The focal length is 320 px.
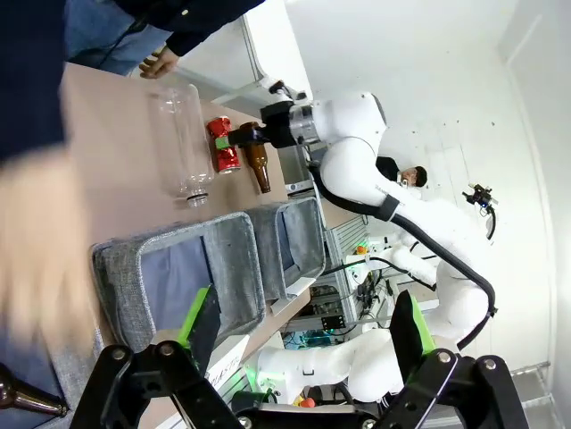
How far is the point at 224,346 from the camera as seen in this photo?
1.745 ft

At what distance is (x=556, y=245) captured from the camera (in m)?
2.754

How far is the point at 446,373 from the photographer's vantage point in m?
0.084

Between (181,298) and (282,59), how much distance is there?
1.270 m

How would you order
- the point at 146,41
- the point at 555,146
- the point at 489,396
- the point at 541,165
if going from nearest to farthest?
the point at 489,396
the point at 146,41
the point at 555,146
the point at 541,165

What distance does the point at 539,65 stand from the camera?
2.185 meters

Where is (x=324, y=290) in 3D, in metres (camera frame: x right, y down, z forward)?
(0.217, 0.397, 1.758)

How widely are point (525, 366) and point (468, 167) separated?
112.42 inches

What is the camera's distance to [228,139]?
68.8 centimetres

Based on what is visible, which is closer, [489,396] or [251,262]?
[489,396]

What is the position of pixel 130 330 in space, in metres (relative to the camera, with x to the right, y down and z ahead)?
(-0.202, 0.145, 0.374)

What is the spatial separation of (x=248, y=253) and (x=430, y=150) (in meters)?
3.318

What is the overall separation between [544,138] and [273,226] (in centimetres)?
344.4

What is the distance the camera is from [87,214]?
41.5cm

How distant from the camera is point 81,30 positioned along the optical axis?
0.438 metres

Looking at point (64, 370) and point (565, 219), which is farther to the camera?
point (565, 219)

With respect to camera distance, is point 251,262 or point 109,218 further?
point 251,262

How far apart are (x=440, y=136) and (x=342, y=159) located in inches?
127.70

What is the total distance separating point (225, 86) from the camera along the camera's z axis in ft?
8.185

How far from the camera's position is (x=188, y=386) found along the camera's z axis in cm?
8.4

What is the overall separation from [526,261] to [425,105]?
7.214 ft

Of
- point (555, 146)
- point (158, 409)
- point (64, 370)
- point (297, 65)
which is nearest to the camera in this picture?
point (64, 370)

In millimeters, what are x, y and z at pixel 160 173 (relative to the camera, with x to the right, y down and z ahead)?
(-233, -84, 568)
